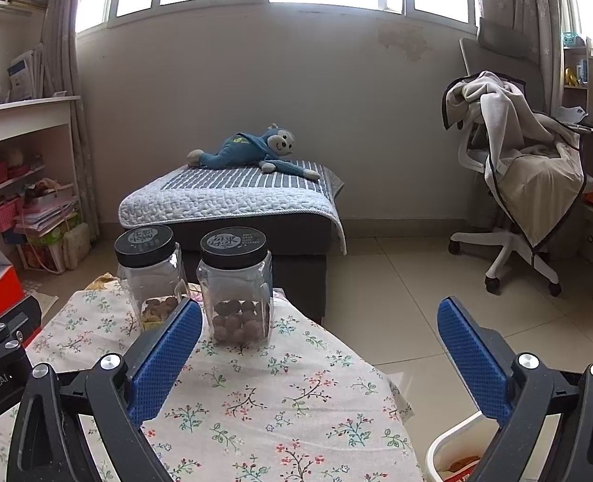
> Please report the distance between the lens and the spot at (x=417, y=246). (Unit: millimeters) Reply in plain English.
The spot at (x=417, y=246) lies at roughly 1258 mm from the camera.
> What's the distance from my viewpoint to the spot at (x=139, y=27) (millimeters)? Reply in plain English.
In this image, the depth of the spot at (x=139, y=27) is roughly 891 mm.
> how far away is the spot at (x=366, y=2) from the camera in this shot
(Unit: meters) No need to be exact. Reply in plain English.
Looking through the camera, the spot at (x=366, y=2) is about 0.94 m away.
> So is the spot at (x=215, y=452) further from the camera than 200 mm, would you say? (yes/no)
Yes.
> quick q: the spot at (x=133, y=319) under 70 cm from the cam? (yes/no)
Yes.
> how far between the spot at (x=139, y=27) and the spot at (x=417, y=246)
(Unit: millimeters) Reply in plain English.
Measured in 3D, the distance from the spot at (x=139, y=27) to the spot at (x=417, y=246) is 1642 mm.
